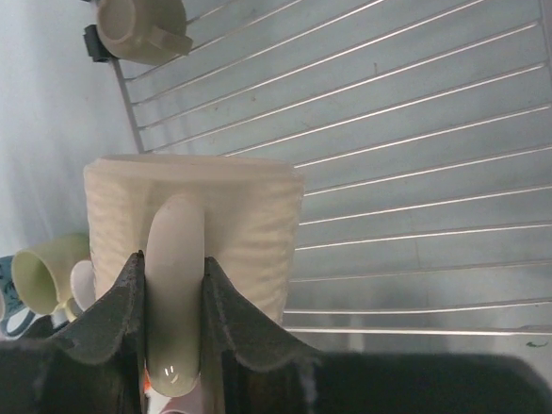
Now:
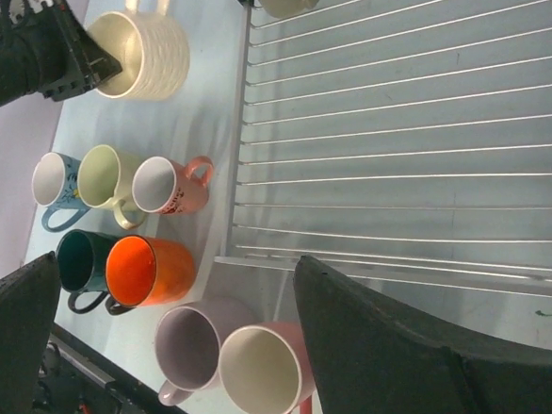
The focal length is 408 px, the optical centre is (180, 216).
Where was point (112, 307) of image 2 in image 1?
hidden
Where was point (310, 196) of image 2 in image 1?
hidden
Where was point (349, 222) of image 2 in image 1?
[307, 270]
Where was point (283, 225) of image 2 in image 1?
hidden
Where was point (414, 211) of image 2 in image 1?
[372, 250]
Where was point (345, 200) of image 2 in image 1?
[295, 247]
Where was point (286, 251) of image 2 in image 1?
hidden
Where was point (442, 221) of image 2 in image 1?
[404, 257]
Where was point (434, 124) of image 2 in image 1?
[365, 148]
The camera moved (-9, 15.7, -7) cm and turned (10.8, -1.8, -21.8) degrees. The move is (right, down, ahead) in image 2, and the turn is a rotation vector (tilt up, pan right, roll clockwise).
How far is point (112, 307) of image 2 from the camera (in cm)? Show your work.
In image 1: hidden, so can't triangulate
Estimated depth ≈ 53.6 cm
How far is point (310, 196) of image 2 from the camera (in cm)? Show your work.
In image 1: hidden, so can't triangulate
Estimated depth ≈ 46.1 cm
